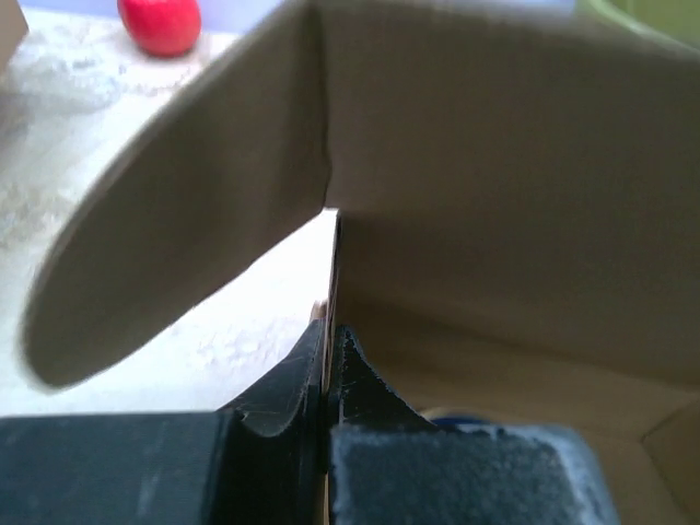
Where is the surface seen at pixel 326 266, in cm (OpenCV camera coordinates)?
(-2.4, 0.0, 33.8)

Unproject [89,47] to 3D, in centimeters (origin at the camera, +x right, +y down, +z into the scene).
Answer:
(-27.8, -22.7, 43.8)

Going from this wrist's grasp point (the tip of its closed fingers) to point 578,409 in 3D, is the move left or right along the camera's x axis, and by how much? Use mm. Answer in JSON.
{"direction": "right", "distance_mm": 134}

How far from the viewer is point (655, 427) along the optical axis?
25.2cm

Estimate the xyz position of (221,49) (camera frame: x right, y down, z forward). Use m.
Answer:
(-0.155, -0.248, 0.484)

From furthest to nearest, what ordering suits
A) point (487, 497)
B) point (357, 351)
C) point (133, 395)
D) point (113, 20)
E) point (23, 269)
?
point (113, 20), point (23, 269), point (133, 395), point (357, 351), point (487, 497)

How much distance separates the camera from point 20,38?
327 millimetres

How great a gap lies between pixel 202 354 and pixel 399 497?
0.27 meters

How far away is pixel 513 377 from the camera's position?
8.80 inches

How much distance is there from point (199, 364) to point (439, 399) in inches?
6.03

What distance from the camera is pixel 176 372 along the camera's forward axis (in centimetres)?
27.0

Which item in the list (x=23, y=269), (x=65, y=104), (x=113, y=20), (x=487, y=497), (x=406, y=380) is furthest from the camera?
(x=113, y=20)

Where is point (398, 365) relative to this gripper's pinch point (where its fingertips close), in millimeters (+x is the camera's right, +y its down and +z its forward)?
(30, 28, 75)

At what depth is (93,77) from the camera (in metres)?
0.41

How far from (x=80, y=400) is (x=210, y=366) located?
0.07 m

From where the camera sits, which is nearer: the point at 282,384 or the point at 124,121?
the point at 282,384

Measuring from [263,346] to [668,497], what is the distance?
0.934 ft

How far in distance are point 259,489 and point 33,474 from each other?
24mm

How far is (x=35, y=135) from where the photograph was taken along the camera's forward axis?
35.7 cm

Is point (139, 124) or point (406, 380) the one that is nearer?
point (406, 380)

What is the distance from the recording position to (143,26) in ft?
1.36

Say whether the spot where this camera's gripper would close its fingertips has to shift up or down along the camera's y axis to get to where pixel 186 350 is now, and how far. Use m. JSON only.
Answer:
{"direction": "down", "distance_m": 0.031}

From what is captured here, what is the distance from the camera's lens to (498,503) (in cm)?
3.0

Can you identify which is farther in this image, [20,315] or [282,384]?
[20,315]

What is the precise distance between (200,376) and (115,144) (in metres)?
0.23

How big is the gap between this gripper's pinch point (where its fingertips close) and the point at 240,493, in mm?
107

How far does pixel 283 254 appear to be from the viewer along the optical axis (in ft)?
1.11
